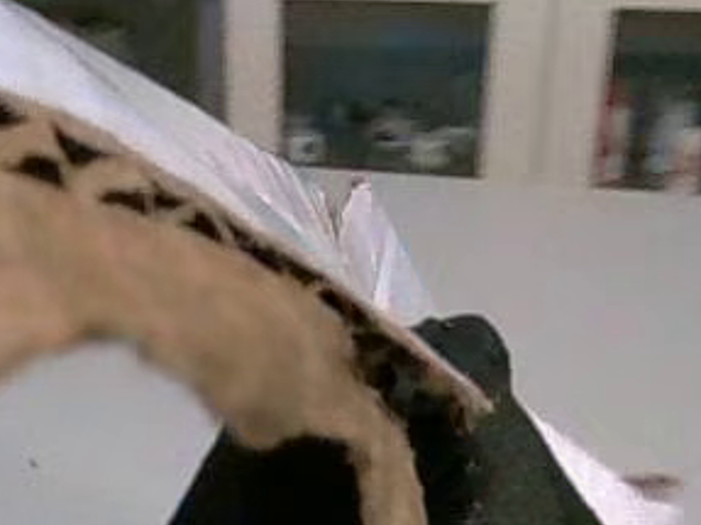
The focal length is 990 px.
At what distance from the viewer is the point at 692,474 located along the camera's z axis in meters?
0.378

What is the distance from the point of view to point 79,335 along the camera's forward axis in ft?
0.206

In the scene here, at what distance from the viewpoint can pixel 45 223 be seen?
6.3cm

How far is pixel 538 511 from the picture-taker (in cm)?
6.8

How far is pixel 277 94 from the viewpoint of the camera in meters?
1.119

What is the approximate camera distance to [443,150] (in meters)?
1.167

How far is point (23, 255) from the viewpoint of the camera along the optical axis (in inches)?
2.40

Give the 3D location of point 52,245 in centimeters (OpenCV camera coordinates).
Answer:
(-1.9, -0.1, 6.3)

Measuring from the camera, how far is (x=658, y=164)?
115.9cm

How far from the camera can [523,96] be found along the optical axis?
1085 mm
